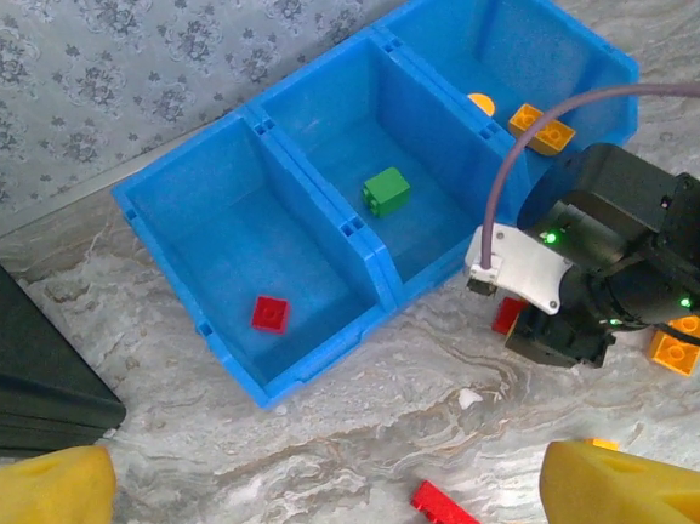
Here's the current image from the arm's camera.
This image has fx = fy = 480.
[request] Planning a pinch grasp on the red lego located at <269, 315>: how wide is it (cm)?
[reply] 3.5 centimeters
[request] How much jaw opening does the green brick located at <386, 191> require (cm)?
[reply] 4.8 centimeters
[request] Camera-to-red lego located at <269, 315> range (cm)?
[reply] 47.6 centimeters
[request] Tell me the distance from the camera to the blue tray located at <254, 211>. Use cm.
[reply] 53.9 centimeters
